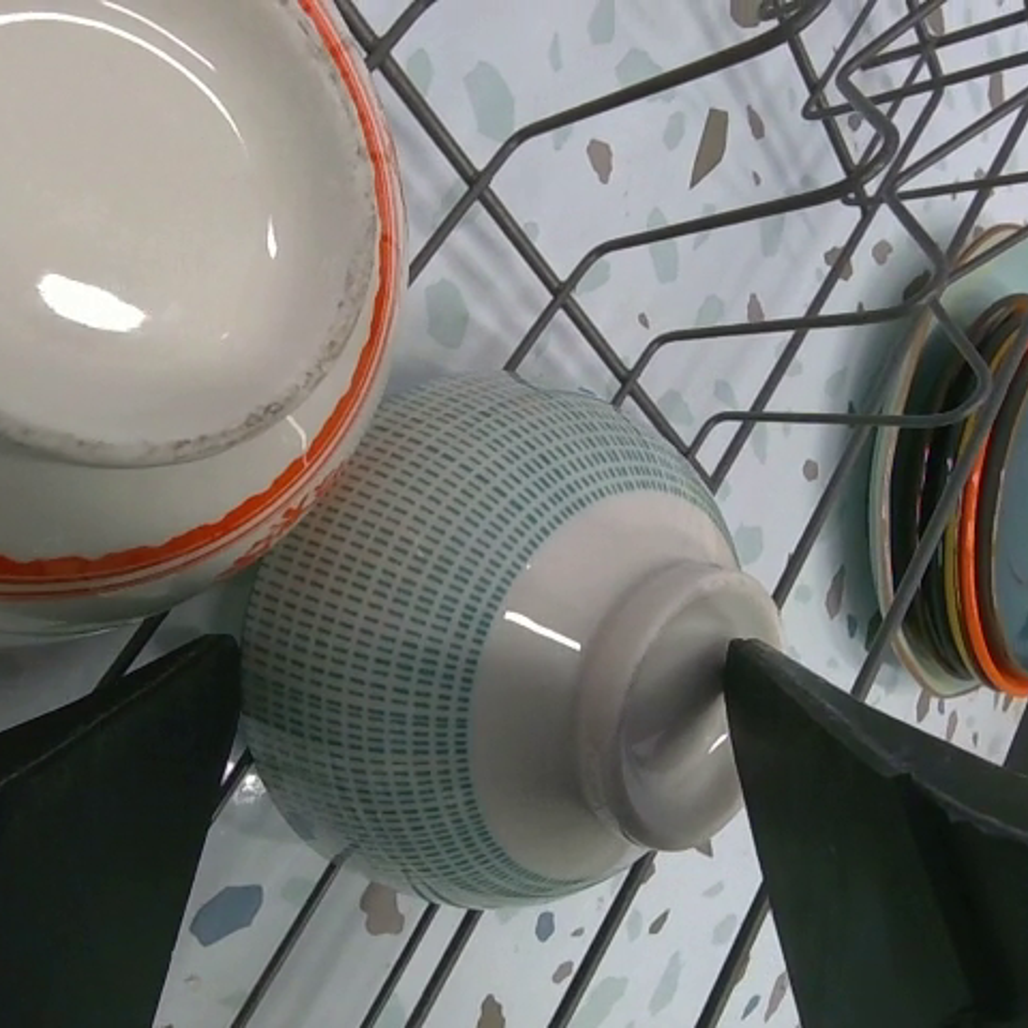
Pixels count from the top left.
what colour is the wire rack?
The wire rack is dark grey.
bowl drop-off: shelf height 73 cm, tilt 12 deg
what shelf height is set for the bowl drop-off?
73 cm
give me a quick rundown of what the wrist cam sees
Two upside-down bowls sit in a wire dish rack, with the gripper's dark fingers on either side of the patterned one. A stack of plates stands on edge at the right. The surface underneath is pale with a speckled terrazzo look.
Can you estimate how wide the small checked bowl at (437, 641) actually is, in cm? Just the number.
7.9
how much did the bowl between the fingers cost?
Can't tell from the photo.
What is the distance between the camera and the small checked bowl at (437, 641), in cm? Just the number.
12.2
